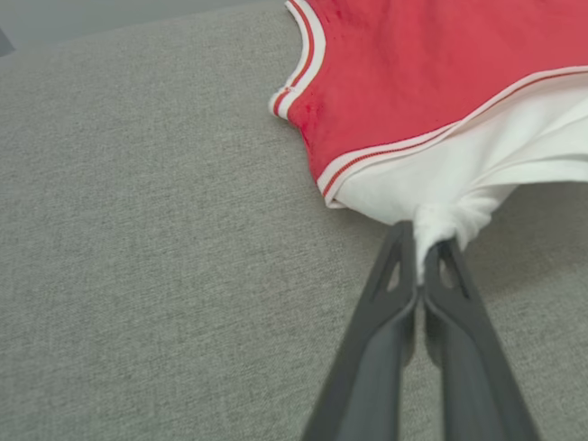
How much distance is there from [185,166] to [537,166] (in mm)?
180

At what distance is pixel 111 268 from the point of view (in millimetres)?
219

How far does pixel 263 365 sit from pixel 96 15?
1.949 feet

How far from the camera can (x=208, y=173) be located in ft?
0.791

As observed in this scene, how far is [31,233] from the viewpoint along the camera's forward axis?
0.804 ft

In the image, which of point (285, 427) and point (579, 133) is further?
point (285, 427)

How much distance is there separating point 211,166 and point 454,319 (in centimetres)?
19.0

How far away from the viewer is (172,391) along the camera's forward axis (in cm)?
18.0

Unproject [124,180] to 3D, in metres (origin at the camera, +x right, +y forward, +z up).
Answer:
(-0.085, 0.252, 0.021)

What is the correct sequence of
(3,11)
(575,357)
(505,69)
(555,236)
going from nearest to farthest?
(575,357) → (555,236) → (505,69) → (3,11)

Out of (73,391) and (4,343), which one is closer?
(73,391)

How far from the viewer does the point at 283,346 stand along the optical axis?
0.585 feet

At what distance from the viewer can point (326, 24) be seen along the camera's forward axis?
0.302m

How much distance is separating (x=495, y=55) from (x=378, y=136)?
99 mm

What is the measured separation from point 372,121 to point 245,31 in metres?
0.159

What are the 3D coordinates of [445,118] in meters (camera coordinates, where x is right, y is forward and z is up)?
(0.078, 0.216, 0.053)

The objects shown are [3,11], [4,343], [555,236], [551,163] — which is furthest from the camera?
[3,11]

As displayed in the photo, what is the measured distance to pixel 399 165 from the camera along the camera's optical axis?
18.4cm

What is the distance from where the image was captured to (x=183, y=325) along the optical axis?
0.635 feet

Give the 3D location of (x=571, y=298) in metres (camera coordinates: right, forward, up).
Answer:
(0.112, 0.160, -0.032)

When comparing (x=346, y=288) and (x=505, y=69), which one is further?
(x=505, y=69)

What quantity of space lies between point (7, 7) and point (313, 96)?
1.756 feet

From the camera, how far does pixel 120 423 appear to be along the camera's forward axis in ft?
0.583
